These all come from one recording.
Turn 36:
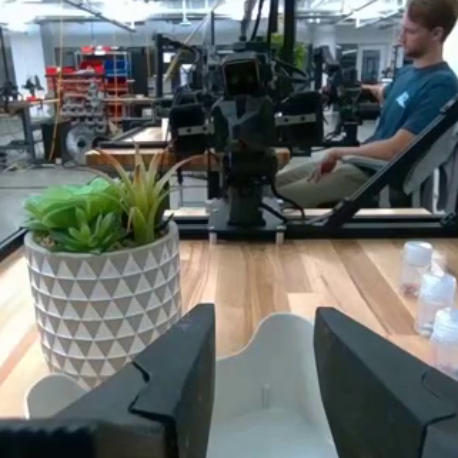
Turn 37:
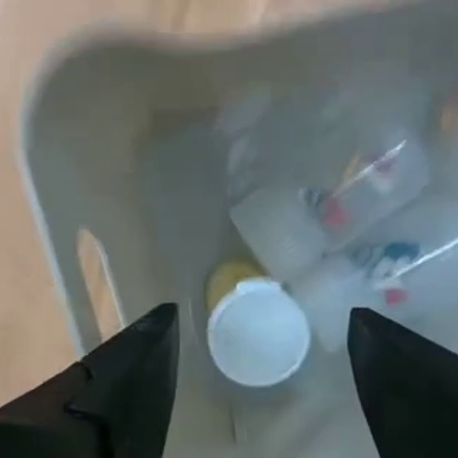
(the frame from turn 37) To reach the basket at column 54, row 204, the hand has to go left.
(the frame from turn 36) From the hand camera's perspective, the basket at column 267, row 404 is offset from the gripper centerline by 0.178 m down.
